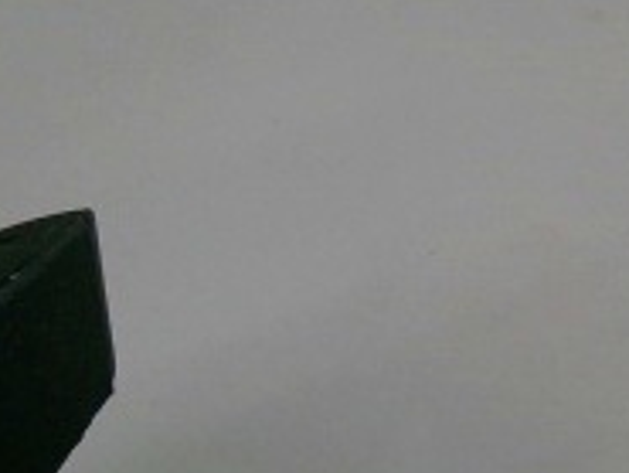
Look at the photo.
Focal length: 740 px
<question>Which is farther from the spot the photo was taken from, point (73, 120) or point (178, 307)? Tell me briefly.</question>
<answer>Point (73, 120), it's more distant.</answer>
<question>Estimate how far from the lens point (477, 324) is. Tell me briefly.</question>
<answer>Estimated at 8.9 inches.</answer>
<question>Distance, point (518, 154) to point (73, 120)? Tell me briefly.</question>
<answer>Close to 6.4 inches.</answer>
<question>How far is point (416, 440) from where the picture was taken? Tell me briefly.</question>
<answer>Approximately 8.0 inches.</answer>
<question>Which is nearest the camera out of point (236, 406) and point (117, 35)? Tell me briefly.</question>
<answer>Pretty sure it's point (236, 406).</answer>
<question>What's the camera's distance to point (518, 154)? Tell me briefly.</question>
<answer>The depth is 10.7 inches.</answer>
